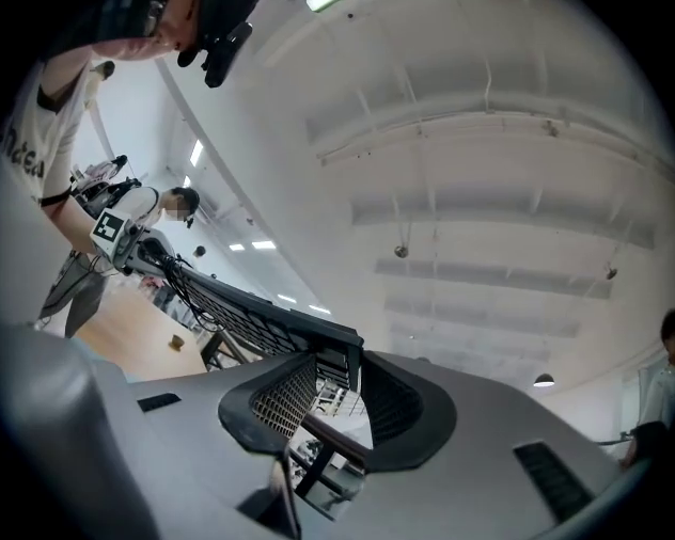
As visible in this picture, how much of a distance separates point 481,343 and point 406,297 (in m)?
2.728

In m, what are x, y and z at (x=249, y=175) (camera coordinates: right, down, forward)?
(-1.063, -1.140, 1.641)

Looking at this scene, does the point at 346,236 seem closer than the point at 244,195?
No

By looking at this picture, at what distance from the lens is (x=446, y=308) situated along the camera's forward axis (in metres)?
3.426

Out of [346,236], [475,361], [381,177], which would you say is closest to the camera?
[381,177]

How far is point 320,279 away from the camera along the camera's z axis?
2.849 m

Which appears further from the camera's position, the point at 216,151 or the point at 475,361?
the point at 475,361

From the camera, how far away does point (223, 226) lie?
16.610 ft

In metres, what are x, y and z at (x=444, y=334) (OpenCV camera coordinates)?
(3.159, 1.905, 4.018)

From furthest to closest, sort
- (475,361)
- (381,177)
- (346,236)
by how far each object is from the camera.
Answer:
(475,361), (346,236), (381,177)

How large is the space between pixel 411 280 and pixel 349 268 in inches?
55.36

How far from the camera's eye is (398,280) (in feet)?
11.673

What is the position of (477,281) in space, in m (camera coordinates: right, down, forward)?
(2.680, 0.209, 2.480)

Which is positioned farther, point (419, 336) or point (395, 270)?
point (419, 336)

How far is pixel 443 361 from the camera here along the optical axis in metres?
4.896

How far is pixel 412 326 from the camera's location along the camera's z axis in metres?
4.540

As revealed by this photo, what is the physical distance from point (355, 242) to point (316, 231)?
0.965 metres

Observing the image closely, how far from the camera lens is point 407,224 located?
2.408m

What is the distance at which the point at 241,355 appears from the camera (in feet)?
3.988

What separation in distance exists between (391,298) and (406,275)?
113.4cm

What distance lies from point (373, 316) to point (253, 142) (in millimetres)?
4686

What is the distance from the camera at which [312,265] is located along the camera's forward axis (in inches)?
103.88

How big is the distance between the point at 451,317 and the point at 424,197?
3.202 metres
